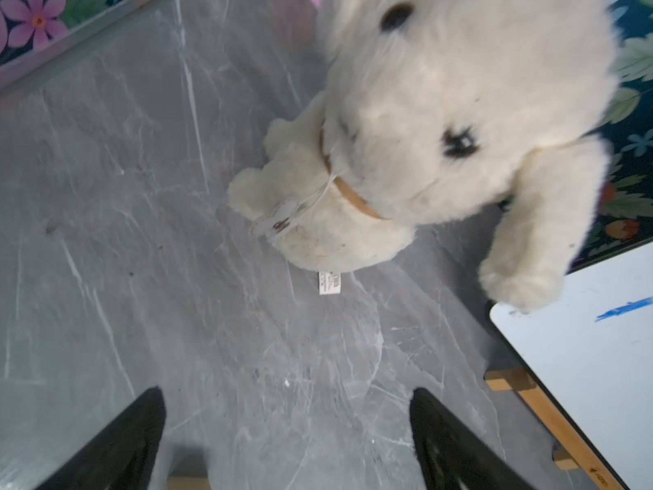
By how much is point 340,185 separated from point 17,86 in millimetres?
258

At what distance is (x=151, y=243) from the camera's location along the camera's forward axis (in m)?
0.207

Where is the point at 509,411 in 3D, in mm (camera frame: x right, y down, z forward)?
(235, 203, 390)

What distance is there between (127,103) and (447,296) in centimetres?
40.6

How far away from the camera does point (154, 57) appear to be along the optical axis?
242 millimetres

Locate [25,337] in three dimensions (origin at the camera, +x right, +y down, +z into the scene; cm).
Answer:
(-19.8, 5.7, 15.5)

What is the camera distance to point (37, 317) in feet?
0.525

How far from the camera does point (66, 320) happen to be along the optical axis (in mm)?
168

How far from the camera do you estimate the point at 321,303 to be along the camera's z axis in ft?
0.911

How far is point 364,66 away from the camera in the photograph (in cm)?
11.1

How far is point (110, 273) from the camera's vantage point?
0.187m

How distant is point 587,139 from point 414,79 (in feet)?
0.246

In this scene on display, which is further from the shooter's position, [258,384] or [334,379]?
[334,379]

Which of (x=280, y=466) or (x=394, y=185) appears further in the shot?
(x=280, y=466)

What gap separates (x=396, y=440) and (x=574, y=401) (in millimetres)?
236

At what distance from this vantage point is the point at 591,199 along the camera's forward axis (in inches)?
4.88

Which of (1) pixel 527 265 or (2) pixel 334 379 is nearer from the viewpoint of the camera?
(1) pixel 527 265

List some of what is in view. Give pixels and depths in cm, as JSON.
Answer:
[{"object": "toy dog", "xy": [421, 106], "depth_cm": 10.9}]
